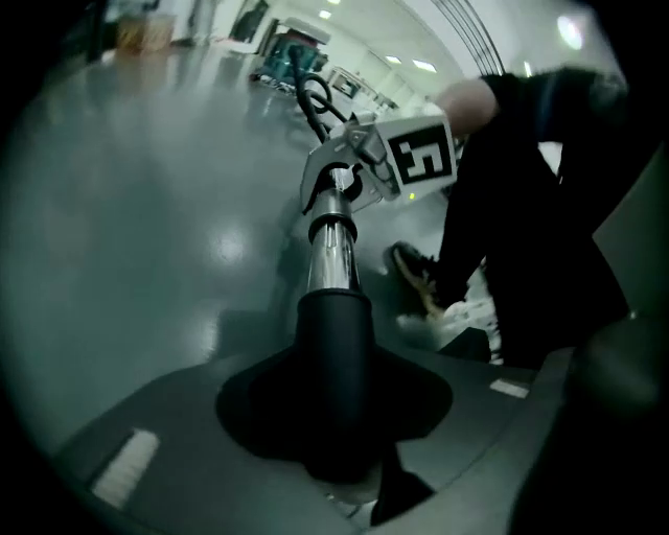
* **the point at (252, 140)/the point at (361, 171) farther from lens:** The point at (252, 140).
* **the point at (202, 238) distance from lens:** 200 mm.
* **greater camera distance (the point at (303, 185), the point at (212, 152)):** The point at (212, 152).
